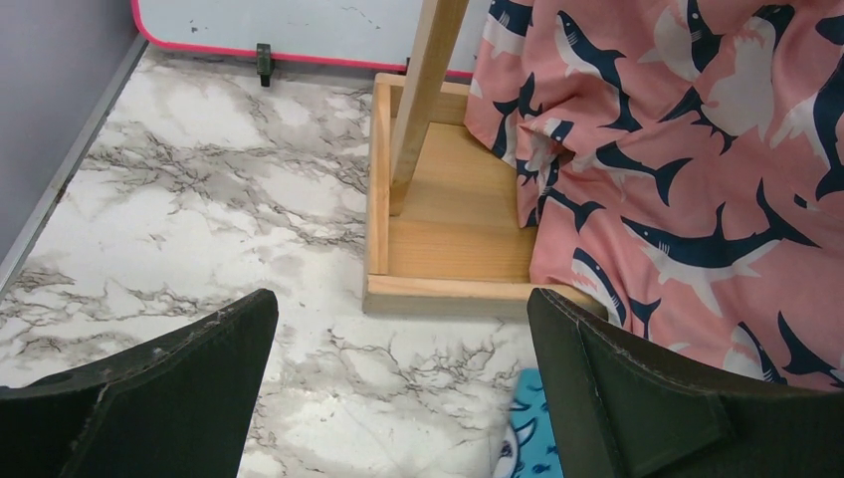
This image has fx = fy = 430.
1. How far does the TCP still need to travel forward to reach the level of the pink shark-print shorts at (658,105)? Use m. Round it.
Around 0.25 m
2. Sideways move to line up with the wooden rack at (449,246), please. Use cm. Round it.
Right by 3 cm
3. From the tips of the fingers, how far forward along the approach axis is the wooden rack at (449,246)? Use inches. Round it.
Around 7 in
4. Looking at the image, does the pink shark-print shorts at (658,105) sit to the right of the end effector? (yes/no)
Yes
